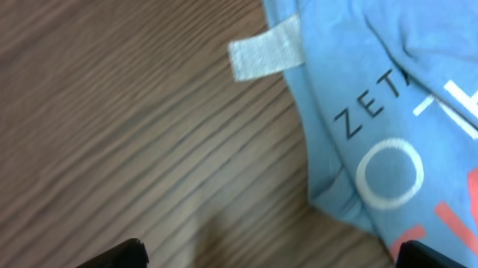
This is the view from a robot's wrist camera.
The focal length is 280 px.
1. Under 200 millimeters from my fingertips to the blue cloth @ (425, 121)?
A: No
B: Yes
B
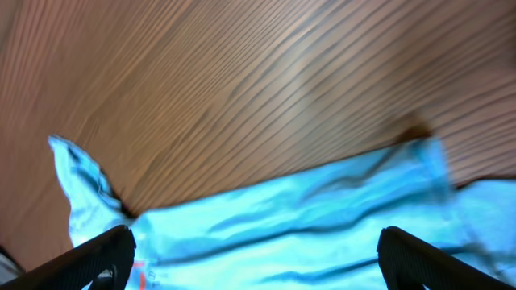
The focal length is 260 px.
2. Under 400 millimeters from my fingertips to the blue cloth @ (282, 234)?
A: No
B: Yes
B
